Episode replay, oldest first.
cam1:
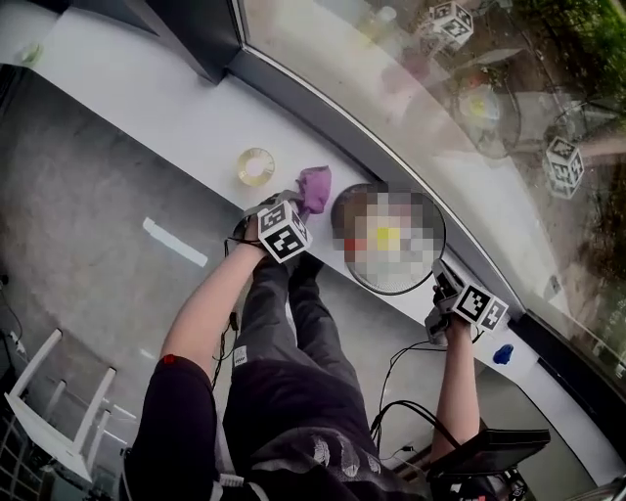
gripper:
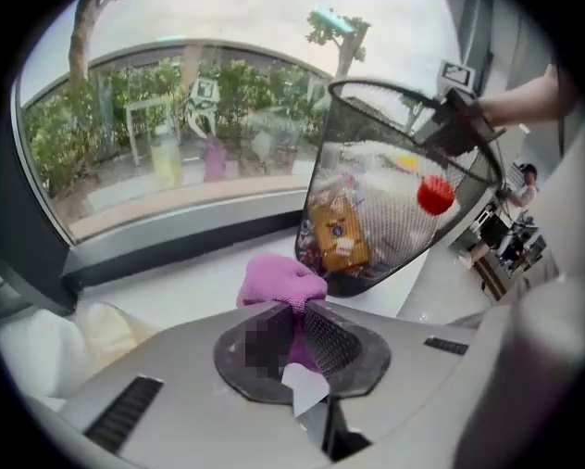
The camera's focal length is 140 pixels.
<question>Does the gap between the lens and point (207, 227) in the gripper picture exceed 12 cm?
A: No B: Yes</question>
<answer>B</answer>
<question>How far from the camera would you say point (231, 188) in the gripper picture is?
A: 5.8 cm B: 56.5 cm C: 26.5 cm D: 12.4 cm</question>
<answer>C</answer>
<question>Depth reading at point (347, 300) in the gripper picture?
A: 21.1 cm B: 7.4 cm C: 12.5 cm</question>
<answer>A</answer>
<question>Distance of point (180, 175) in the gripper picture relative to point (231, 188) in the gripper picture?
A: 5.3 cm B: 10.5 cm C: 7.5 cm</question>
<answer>B</answer>
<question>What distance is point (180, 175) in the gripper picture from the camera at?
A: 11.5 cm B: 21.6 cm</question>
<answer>B</answer>
